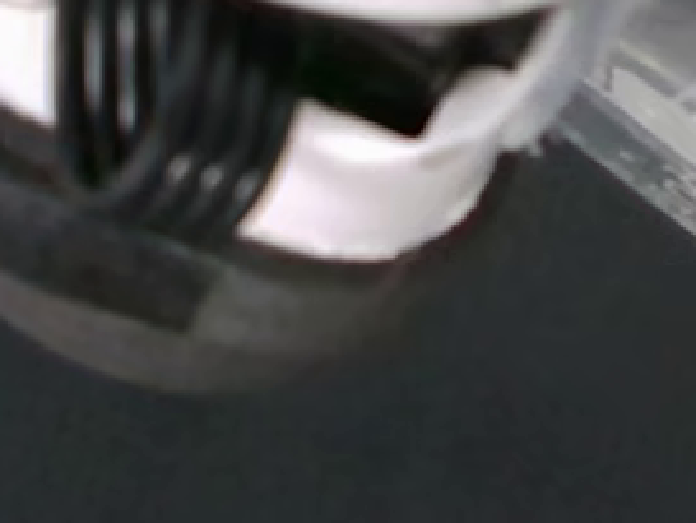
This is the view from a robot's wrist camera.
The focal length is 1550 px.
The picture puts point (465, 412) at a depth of 248 mm.
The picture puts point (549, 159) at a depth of 259 mm.
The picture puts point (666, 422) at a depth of 241 mm.
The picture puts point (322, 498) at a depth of 248 mm.
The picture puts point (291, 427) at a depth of 252 mm.
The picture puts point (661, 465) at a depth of 239 mm.
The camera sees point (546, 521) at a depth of 240 mm.
